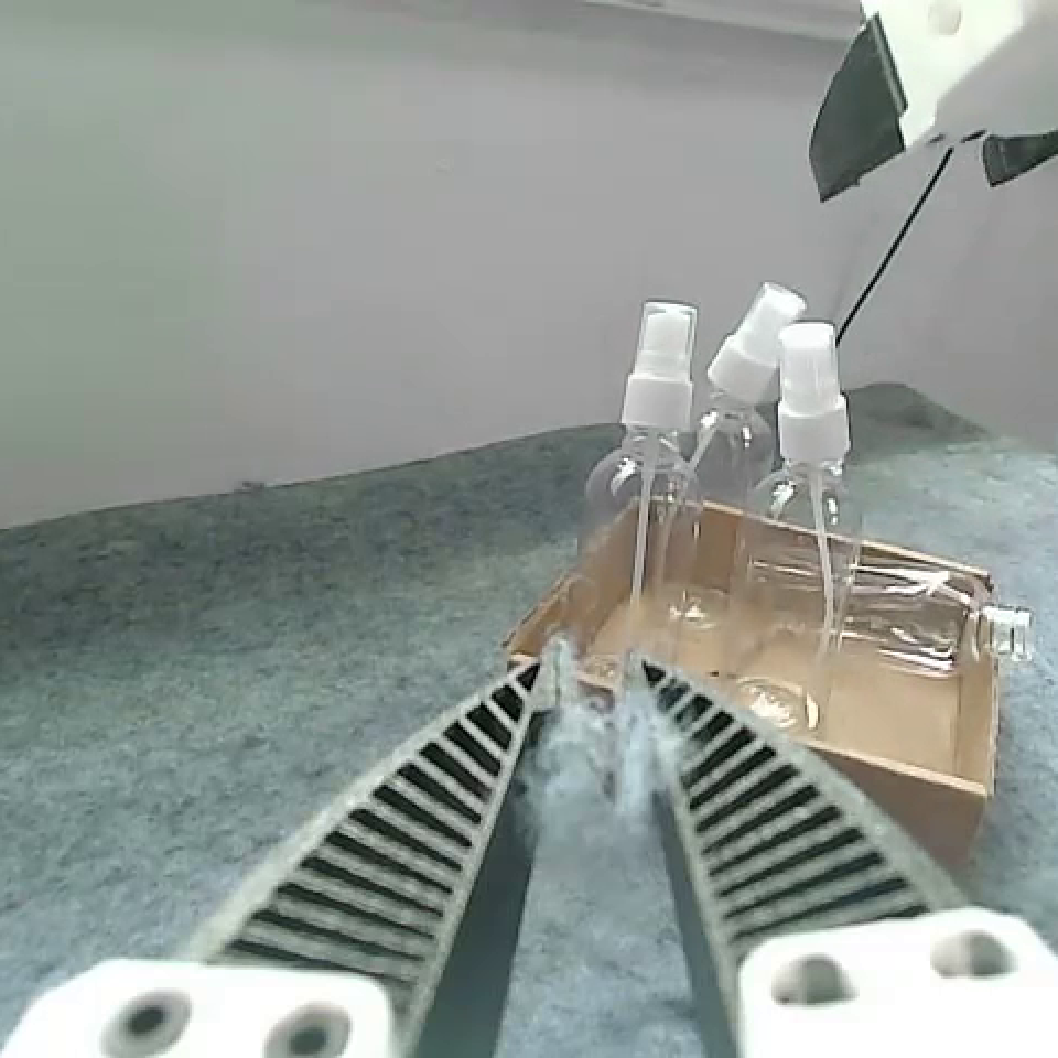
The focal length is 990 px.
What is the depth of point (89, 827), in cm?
29.4
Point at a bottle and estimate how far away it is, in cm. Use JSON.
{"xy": [801, 530], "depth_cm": 33.9}
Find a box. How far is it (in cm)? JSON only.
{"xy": [909, 737], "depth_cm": 37.4}
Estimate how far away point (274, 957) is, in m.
0.082
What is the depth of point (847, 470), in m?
0.612
